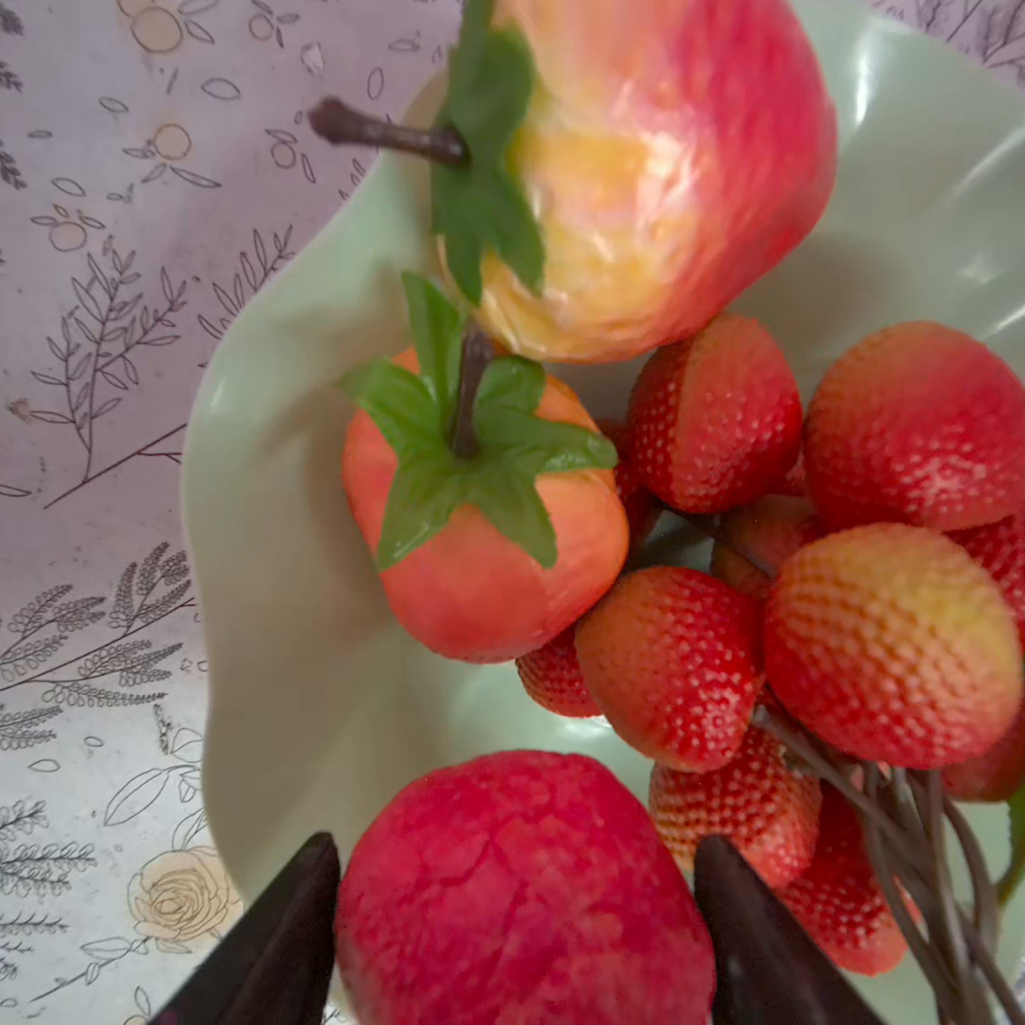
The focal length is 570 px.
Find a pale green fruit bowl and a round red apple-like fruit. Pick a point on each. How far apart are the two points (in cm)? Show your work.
Pale green fruit bowl: pixel (294, 622), depth ≈ 11.1 cm
Round red apple-like fruit: pixel (524, 895), depth ≈ 7.0 cm
Offset in the image plane ≈ 5.1 cm
Depth offset = 11.1 - 7.0 = 4.1 cm
Straight-line distance = sqrt(offset in the image plane^2 + depth offset^2) = sqrt(5.1^2 + 4.1^2) = 6.5 cm
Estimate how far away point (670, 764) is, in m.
0.11
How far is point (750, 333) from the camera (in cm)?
11.2
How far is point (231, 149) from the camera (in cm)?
14.3
